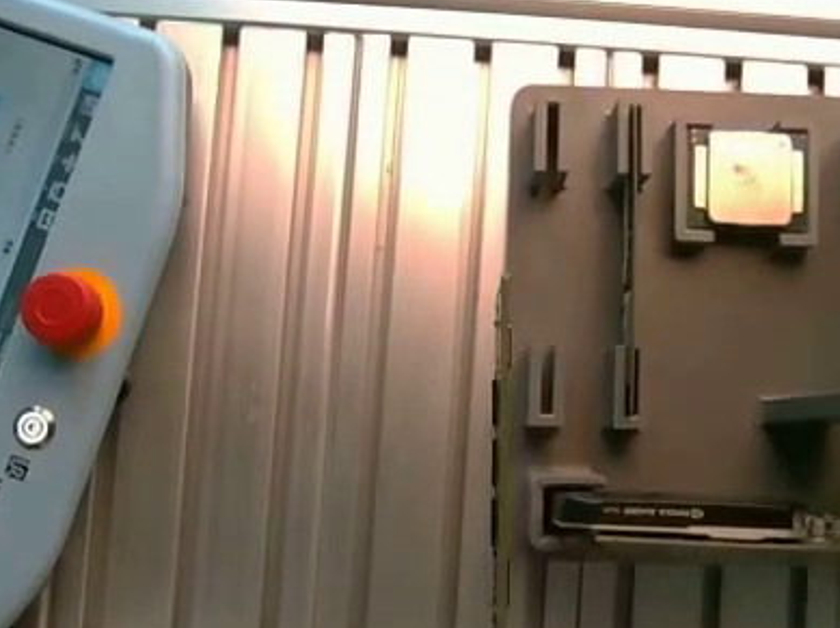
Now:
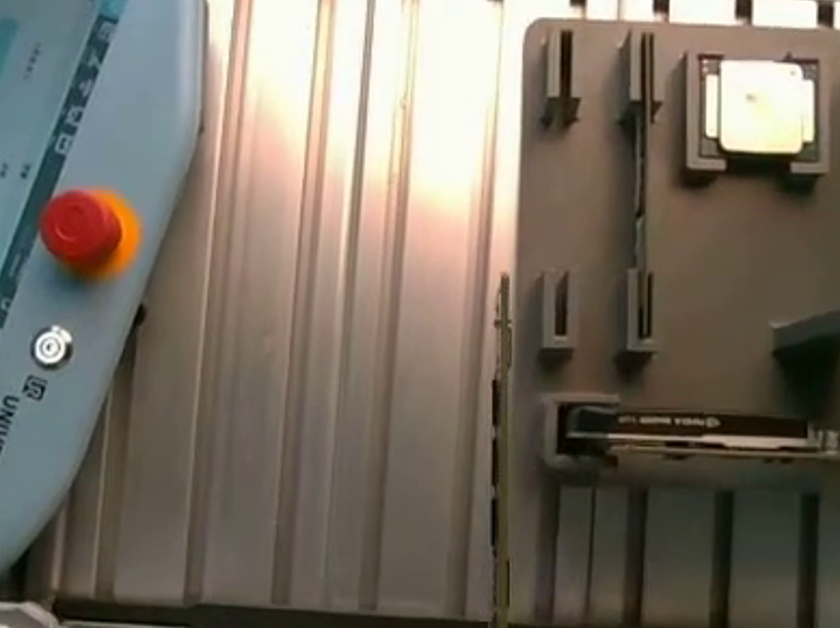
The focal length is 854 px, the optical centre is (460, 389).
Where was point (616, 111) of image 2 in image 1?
[604, 180]
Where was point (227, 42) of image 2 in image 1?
[212, 107]
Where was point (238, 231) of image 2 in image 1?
[223, 302]
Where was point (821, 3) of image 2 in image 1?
[811, 67]
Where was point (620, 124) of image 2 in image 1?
[608, 193]
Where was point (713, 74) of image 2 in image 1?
[702, 144]
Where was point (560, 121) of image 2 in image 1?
[547, 192]
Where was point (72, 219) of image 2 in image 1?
[53, 301]
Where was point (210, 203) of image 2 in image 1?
[195, 273]
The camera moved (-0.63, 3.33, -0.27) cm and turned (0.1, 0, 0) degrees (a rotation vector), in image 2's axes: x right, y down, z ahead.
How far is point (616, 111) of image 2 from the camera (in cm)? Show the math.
In image 1: (604, 180)
Lens distortion: small
Without the rotation = (604, 180) rotated by (-0.1, 0, 0) degrees = (604, 182)
Shift in y = 182 − 111 = 71 px
Pixels from centre = 182 − 389 = -207 px
Depth = (focal length × move down − pixels from centre × move ahead) ÷ shift = (854 × 3.33 − (-207) × (-0.27)) ÷ 71 = (2843.82 − 55.89) ÷ 71 = 2787.93 ÷ 71 = 39.3 cm
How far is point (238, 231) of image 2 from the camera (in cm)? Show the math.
In image 1: (223, 302)
Lens distortion: small
Without the rotation = (223, 302) rotated by (-0.1, 0, 0) degrees = (223, 304)
Shift in y = 304 − 231 = 73 px
Pixels from centre = 304 − 389 = -85 px
Depth = (focal length × move down − pixels from centre × move ahead) ÷ shift = (854 × 3.33 − (-85) × (-0.27)) ÷ 73 = (2843.82 − 22.95) ÷ 73 = 2820.87 ÷ 73 = 38.6 cm
